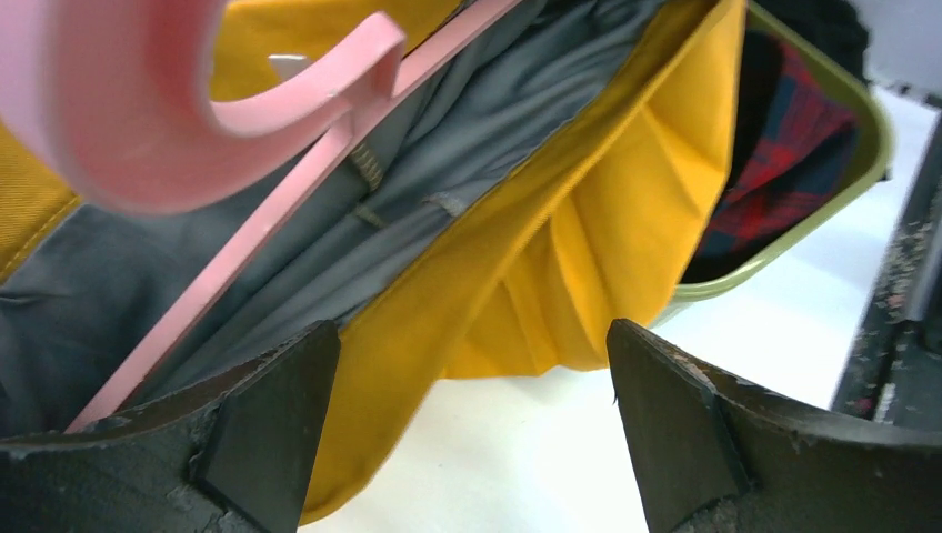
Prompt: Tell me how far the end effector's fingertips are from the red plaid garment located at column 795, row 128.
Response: about 10.7 inches

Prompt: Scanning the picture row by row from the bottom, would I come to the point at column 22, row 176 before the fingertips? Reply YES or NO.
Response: NO

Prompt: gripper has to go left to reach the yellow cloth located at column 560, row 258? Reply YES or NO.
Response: NO

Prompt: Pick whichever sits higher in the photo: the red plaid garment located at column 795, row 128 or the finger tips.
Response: the red plaid garment located at column 795, row 128

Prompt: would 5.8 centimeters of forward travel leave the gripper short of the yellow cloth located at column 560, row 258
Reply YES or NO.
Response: YES

